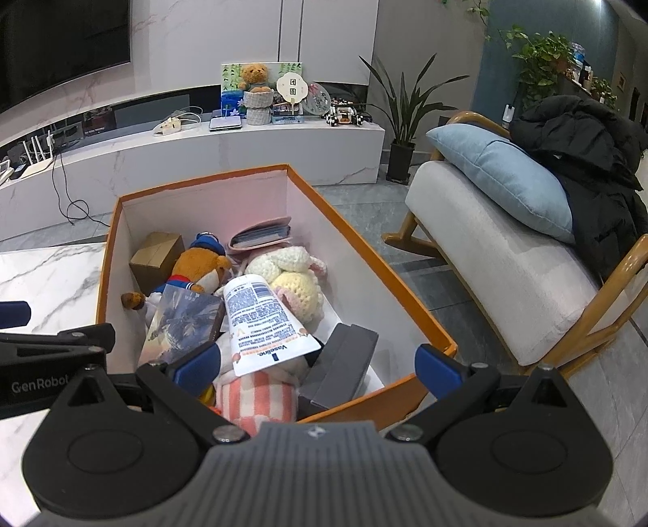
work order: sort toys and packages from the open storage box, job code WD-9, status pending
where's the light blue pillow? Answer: it's on the cushioned chair with the wooden frame, next to the black jacket.
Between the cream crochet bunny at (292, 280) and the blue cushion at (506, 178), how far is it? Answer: ~0.457 meters.
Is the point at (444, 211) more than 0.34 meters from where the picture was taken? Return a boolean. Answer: True
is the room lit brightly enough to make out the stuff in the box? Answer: yes, bright and even
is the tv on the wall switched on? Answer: no, the screen is dark
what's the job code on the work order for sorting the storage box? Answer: WD-9
